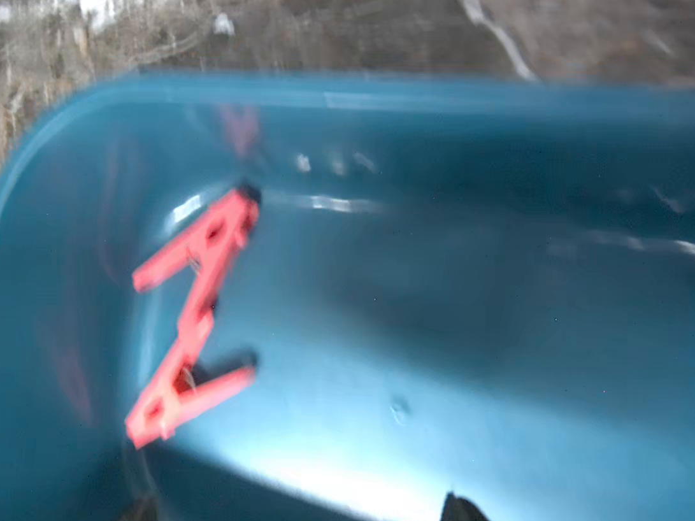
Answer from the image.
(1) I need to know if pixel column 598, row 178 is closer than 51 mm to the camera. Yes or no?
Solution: no
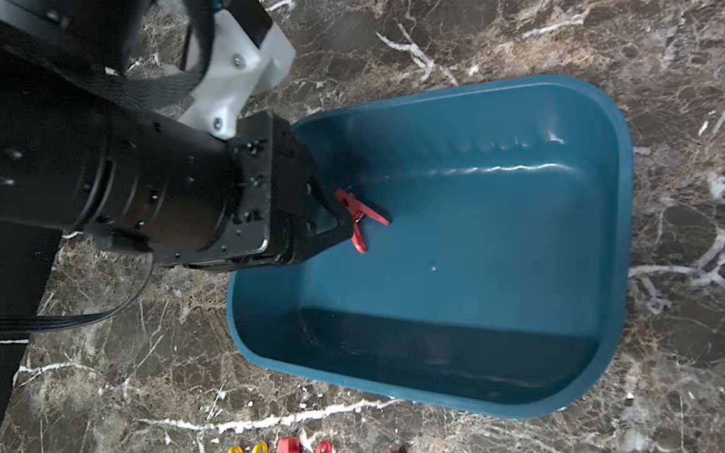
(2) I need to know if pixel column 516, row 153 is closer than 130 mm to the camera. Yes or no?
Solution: no
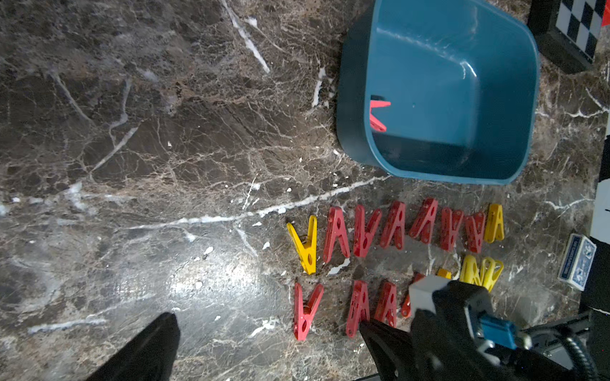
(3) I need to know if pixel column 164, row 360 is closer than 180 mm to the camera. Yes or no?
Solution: yes
